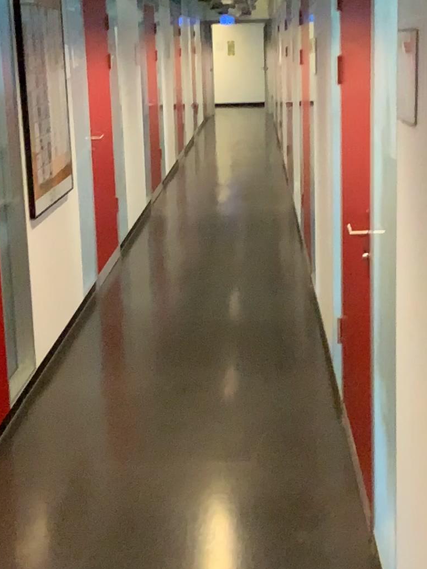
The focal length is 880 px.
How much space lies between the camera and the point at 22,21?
167 inches

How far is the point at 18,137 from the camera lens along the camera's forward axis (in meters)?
4.26

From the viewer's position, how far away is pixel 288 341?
498 cm

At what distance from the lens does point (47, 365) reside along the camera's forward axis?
15.5 feet

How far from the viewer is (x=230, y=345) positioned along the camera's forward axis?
492 centimetres

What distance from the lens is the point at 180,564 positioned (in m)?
2.98

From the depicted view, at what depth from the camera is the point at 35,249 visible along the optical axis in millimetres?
4543

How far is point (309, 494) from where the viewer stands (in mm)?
3385

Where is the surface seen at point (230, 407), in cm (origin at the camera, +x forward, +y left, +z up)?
(415, -8, -56)

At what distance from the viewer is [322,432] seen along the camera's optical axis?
12.8 feet
